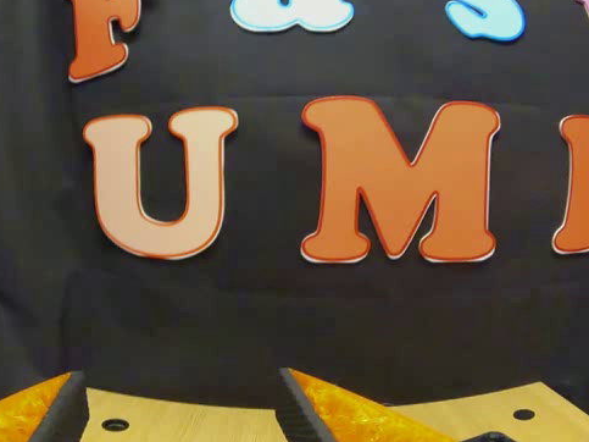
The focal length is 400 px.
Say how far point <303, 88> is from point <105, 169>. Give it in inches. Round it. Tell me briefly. Straight-line distance, point <303, 88> to point <105, 169>: 17 in.
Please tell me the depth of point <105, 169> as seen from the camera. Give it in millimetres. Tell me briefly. Relative to the camera, point <105, 169> sits at a depth of 720 mm.
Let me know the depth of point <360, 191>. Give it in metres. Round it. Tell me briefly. From the viewpoint of this photo, point <360, 191> is 0.68 m away.
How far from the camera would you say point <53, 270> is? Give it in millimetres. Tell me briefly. Point <53, 270> appears at a camera distance of 744 mm.
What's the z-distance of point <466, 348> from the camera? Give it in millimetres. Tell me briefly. From the lens, point <466, 348> is about 706 mm away.
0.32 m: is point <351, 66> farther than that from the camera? Yes
